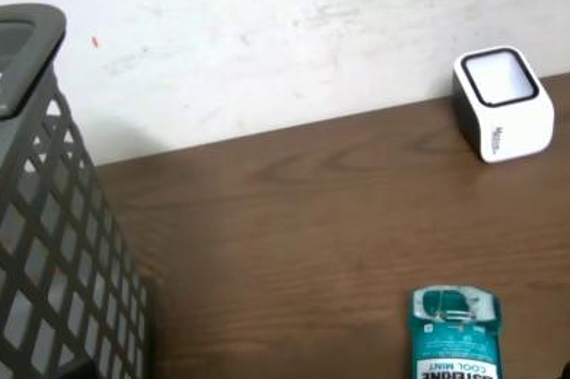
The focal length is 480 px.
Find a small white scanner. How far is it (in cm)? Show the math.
Location: (502, 102)
Edges: (488, 48), (516, 157)
Span in pixels = √((516 - 488)² + (157 - 48)²) = 113 px
Physical span ≈ 13.6 cm
Distance from the camera = focal length × physical span / span in pixels = 480 × 13.6 / 113 = 57.8 cm
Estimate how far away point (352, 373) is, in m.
0.395
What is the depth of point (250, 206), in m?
0.564
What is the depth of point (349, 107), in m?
0.668
